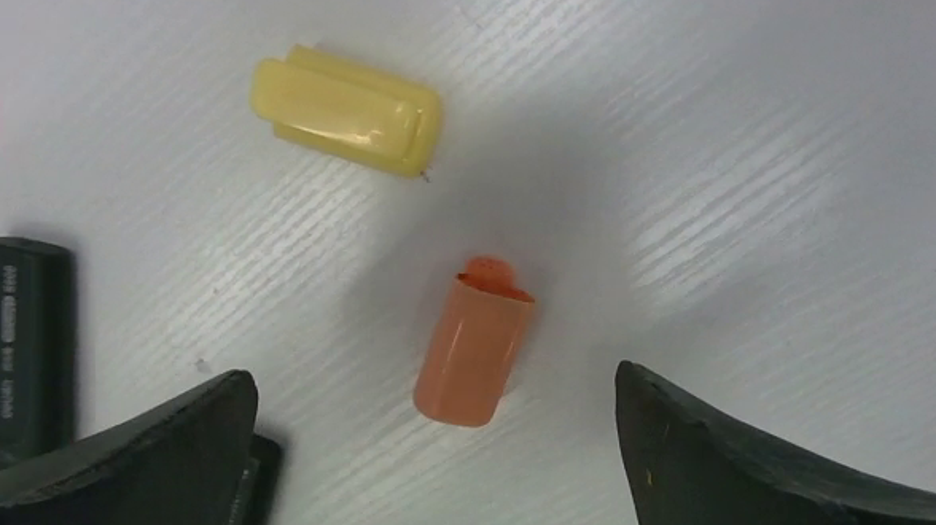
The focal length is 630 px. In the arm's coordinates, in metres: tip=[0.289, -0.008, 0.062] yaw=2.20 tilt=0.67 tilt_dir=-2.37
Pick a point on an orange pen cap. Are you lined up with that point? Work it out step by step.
Orange pen cap: at (486, 314)
Spot straight below the gripper: (444, 358)
Error right in the image ~ 0.012 m
Error up in the image ~ 0.013 m
Image right, in the arm's axes = (cos(yaw), sin(yaw)) = (cos(2.20), sin(2.20)) = (-0.589, 0.808)
Image up, in the arm's axes = (-sin(yaw), cos(yaw)) = (-0.808, -0.589)
Move = error right * image right + error up * image up = 0.012 * (-0.589, 0.808) + 0.013 * (-0.808, -0.589) = (-0.018, 0.002) m
Target = tip + move = (0.289, -0.008) + (-0.018, 0.002) = (0.271, -0.006) m
Length of the move = sqrt((-0.018)**2 + 0.002**2) = 0.018 m
Lined up (within 0.02 m)? 0.018 < 0.02, so yes
